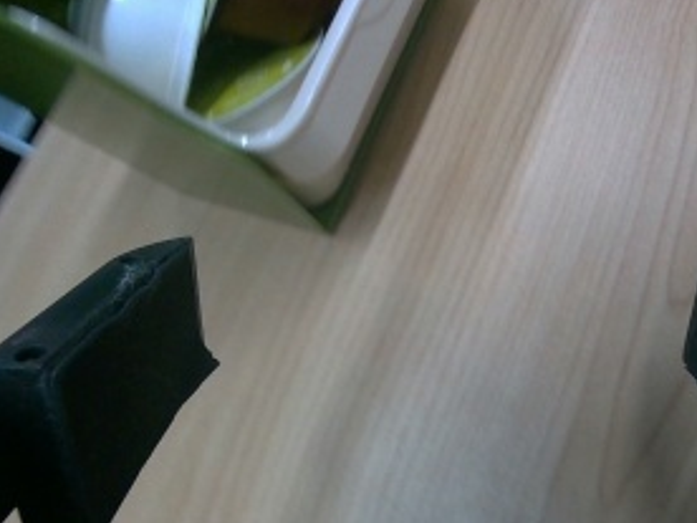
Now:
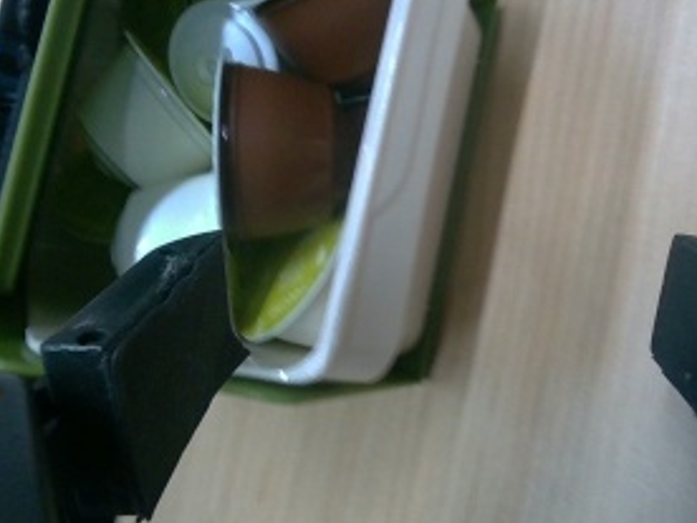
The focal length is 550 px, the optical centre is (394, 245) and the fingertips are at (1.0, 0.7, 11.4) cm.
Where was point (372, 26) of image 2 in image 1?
out of view
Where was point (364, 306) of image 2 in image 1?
[327, 99]
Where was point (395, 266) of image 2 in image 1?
[358, 79]
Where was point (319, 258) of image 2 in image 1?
[285, 67]
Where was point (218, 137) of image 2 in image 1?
out of view
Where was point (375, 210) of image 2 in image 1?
[359, 22]
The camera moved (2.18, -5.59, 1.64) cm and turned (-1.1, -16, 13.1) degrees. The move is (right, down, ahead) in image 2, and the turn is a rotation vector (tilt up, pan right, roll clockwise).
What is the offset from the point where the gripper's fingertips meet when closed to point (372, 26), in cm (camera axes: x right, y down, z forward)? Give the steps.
Match in image 1: out of view, so can't triangulate
Depth by eye ≈ 14.2 cm
Right of the camera = (x − centre x) × depth ÷ focal length = (372 − 394) × 14.2 ÷ 550 = -0.6 cm
Down from the camera = (y − centre y) × depth ÷ focal length = (26 − 245) × 14.2 ÷ 550 = -5.7 cm
From the fingertips = (right, down, depth) − fingertips = (-0.6, -5.7, 14.2) − (1.0, 0.7, 11.4) = (-1.6, -6.4, 2.8) cm
Between the fingers? no
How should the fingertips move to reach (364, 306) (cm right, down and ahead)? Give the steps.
Match in image 1: (327, 99)
Lens distortion: small
Corrected for the turn = (327, 99) rotated by (1.1, 16, -13.1) degrees = (447, 90)
Disparity in y = 90 − 306 = -216 px
Pixels from centre = 90 − 245 = -155 px
Depth = (focal length × move down − pixels from centre × move ahead) ÷ disparity = (550 × (-5.59) − (-155) × 1.64) ÷ (-216) = (-3074.5 − (-254.2)) ÷ (-216) = -2820.3 ÷ (-216) = 13.1 cm
Right of the camera = (x − centre x) × depth ÷ focal length = (364 − 394) × 13.1 ÷ 550 = -0.7 cm
Down from the camera = (y − centre y) × depth ÷ focal length = (306 − 245) × 13.1 ÷ 550 = 1.5 cm
From the fingertips = (right, down, depth) − fingertips = (-0.7, 1.5, 13.1) − (1.0, 0.7, 11.4) = (-1.7, 0.8, 1.7) cm
Between the fingers? maybe
